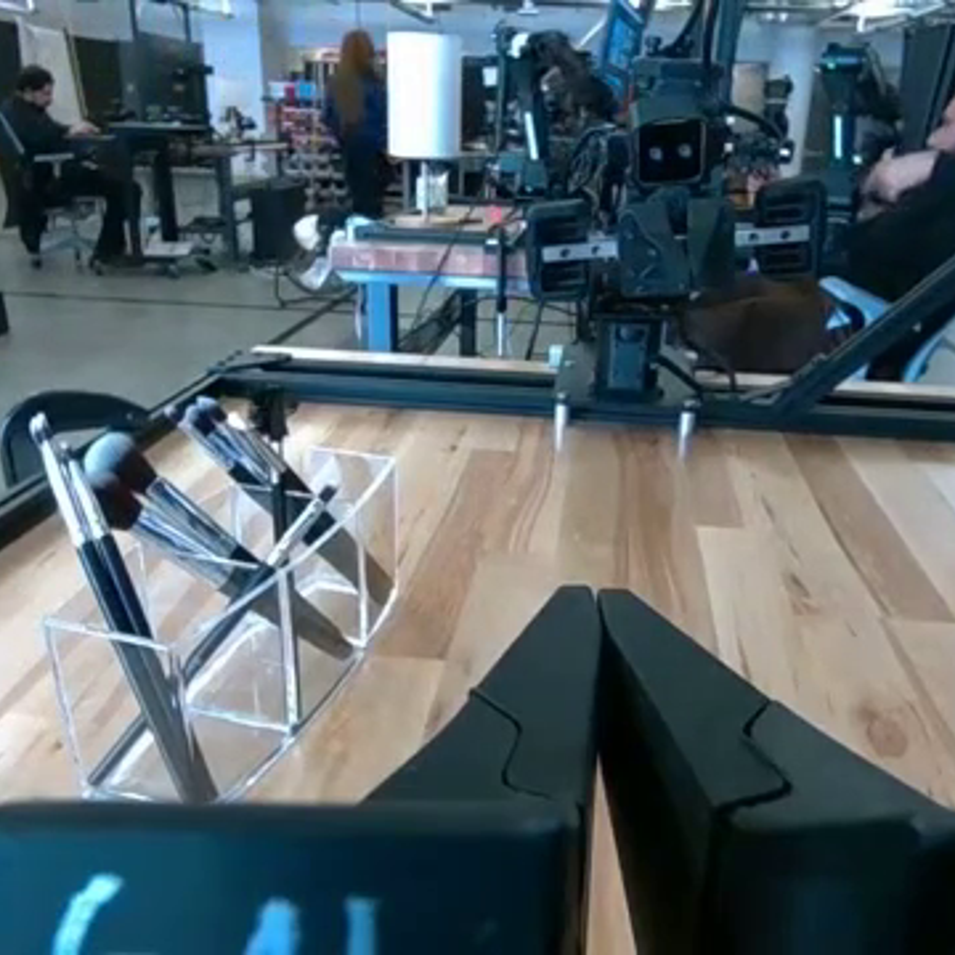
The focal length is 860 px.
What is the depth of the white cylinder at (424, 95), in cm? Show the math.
Real span ≈ 15.0 cm
Endpoints: (388, 95), (460, 95)
Span in the image = 460 - 388 = 72 px
Distance = focal length × real span / span in the image = 860 × 15.0 / 72 = 179.2 cm
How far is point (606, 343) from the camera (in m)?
0.736
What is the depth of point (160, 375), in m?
3.543
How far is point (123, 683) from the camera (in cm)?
38.5
